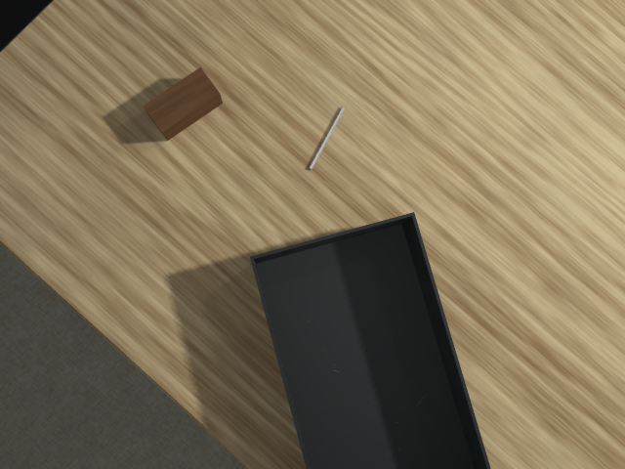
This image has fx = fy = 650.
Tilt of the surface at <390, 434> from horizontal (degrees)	0
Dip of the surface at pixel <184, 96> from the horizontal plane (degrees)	0
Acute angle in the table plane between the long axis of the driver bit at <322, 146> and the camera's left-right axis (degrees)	62
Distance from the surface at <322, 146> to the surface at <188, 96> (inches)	4
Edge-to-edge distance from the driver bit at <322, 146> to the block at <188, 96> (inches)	3
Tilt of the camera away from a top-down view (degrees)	8
